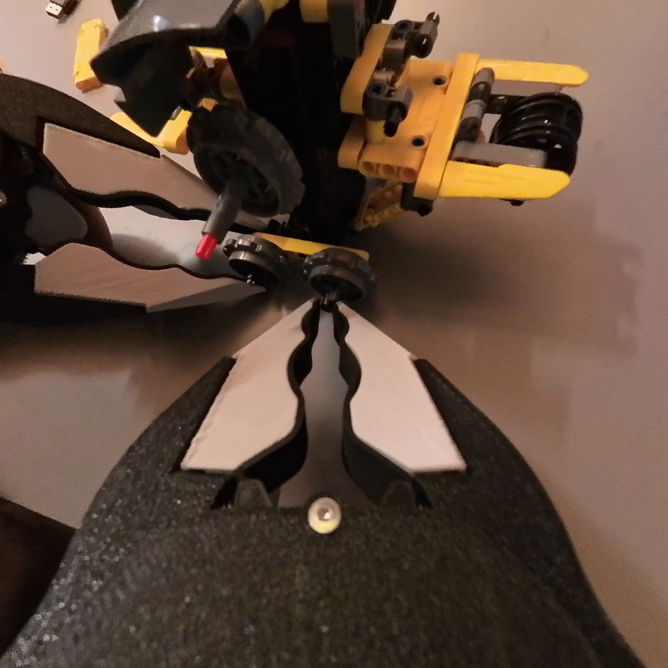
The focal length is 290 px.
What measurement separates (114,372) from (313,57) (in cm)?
19.7

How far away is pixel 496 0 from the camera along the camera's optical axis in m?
0.220

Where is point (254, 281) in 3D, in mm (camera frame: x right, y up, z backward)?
(-46, 30, -164)

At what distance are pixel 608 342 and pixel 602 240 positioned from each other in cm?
5.8

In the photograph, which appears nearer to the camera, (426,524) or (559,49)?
(426,524)

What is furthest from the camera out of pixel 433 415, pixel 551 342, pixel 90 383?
pixel 90 383

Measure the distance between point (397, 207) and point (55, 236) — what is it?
0.170 metres

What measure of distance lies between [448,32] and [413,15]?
0.118 ft

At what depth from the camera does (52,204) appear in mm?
135

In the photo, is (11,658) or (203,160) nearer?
(11,658)

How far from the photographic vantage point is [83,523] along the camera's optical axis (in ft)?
0.178

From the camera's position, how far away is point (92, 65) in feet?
0.208

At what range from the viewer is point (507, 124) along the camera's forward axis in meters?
0.107

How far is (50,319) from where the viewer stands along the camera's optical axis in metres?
0.125

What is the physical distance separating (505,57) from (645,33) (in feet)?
0.279

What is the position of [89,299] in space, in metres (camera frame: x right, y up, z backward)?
(-0.111, 0.016, -0.130)

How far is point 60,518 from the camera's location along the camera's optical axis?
16.2 cm

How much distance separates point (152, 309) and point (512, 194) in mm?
161

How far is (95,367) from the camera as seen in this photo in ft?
0.610

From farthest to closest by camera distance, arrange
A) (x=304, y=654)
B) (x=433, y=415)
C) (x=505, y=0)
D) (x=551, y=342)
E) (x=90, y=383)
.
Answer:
1. (x=505, y=0)
2. (x=90, y=383)
3. (x=551, y=342)
4. (x=433, y=415)
5. (x=304, y=654)

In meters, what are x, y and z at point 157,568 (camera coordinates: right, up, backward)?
(-0.028, -0.037, -0.045)

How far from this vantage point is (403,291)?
16.9 centimetres
